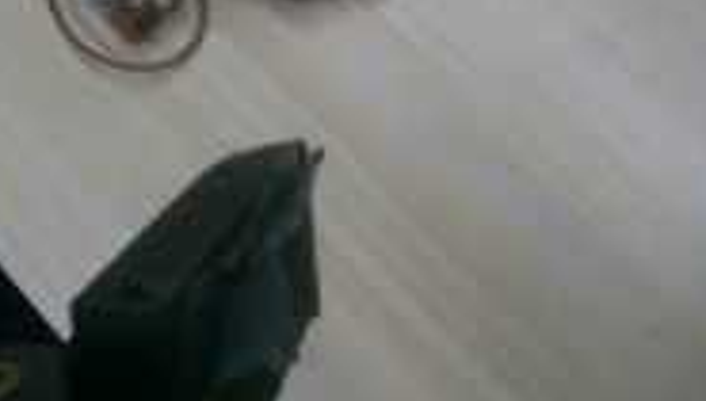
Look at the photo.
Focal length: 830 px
Tell me which of the spot at (616, 368) and the spot at (43, 238) is more distant from the lens.

spot at (43, 238)

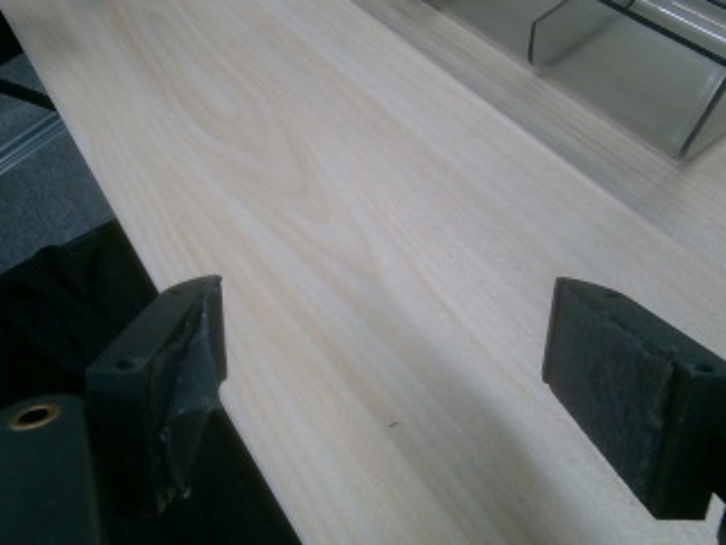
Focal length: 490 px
Tell me which of the spot at (3, 246) and the spot at (107, 421) is more distant from the lens.

spot at (3, 246)

